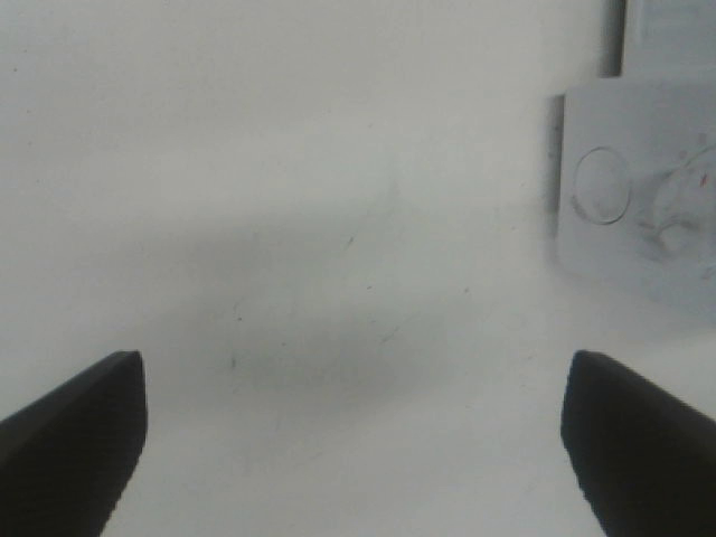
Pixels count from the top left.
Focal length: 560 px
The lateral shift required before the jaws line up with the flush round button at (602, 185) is 12.1 cm right.
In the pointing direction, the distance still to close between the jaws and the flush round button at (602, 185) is 15.9 cm.
